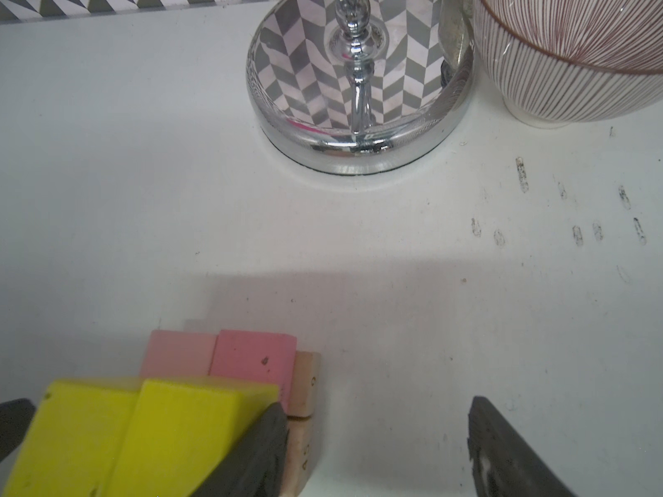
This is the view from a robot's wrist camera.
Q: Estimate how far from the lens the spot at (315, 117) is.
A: About 16.9cm.
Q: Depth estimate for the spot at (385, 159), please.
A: About 15.7cm.
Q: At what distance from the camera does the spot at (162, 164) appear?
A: About 20.4cm.
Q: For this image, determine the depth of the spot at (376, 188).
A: About 16.3cm.
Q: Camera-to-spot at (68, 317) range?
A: About 17.3cm.
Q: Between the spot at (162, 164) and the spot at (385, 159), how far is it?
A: About 14.9cm.
